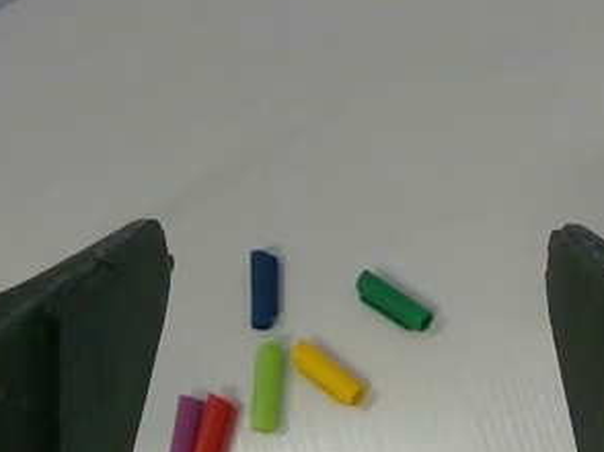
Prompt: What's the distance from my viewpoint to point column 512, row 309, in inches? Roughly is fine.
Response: About 14 in.

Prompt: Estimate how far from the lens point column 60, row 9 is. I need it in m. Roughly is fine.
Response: Around 0.64 m.

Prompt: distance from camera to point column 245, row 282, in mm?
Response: Depth: 441 mm.

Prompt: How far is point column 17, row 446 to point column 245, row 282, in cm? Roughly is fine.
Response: Around 34 cm, point to point.

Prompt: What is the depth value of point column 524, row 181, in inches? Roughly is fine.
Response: Point column 524, row 181 sits about 15 in away.

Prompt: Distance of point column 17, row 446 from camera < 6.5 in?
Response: Yes

